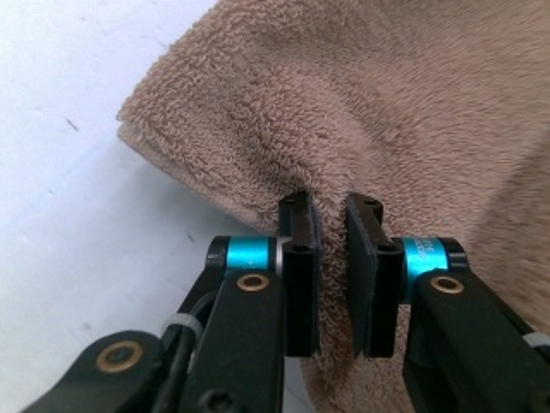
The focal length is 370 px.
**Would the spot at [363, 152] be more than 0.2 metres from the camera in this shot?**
No.

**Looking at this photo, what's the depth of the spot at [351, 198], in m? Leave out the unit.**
0.095

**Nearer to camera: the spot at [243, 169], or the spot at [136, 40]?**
spot at [243, 169]

